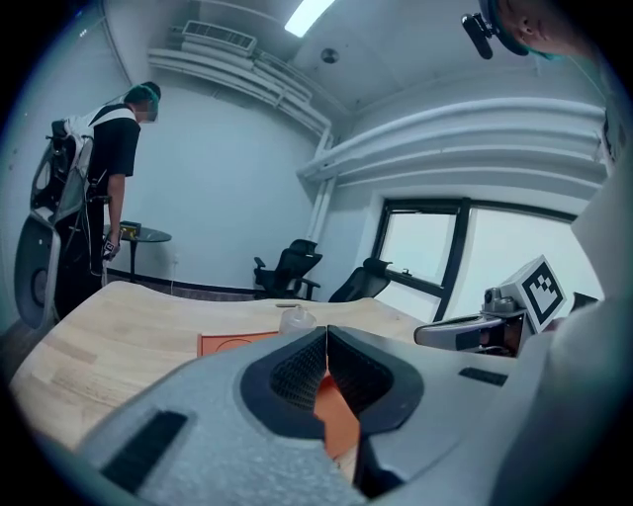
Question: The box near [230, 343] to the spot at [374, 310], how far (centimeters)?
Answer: Somewhere around 75.3 centimeters.

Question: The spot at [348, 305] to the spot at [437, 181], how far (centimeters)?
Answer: Somewhere around 131.5 centimeters.

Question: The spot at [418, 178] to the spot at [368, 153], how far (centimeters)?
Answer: Somewhere around 55.2 centimeters.

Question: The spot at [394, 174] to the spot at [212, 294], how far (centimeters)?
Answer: Somewhere around 268.3 centimeters.

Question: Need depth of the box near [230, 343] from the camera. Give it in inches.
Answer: Approximately 9.0 inches.

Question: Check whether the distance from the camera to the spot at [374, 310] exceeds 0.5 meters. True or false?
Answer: True.

